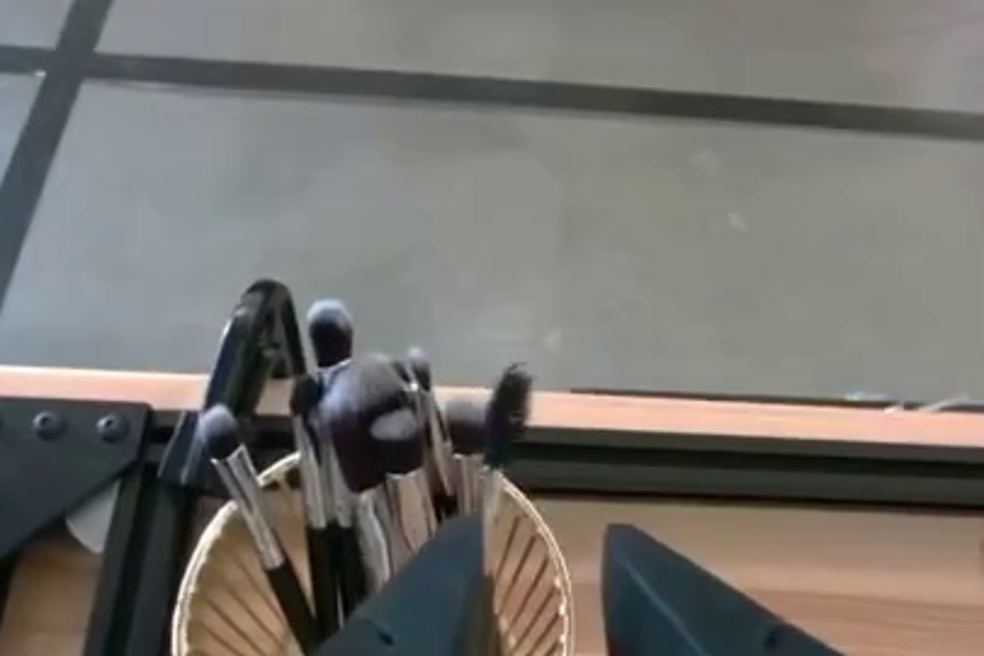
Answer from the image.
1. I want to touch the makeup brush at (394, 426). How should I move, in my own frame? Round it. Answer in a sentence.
Move 3cm to the left, 0cm up and 4cm forward.
